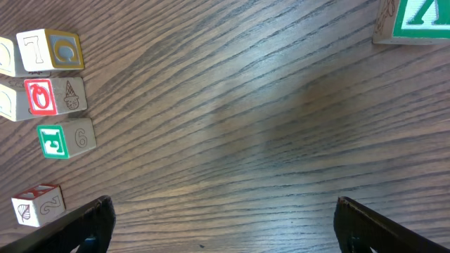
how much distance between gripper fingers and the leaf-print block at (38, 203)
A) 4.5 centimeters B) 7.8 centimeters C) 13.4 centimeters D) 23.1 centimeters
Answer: D) 23.1 centimeters
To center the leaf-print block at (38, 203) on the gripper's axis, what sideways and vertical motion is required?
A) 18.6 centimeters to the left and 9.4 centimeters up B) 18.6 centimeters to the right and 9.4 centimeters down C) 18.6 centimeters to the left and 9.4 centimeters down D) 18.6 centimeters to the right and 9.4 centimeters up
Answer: C) 18.6 centimeters to the left and 9.4 centimeters down
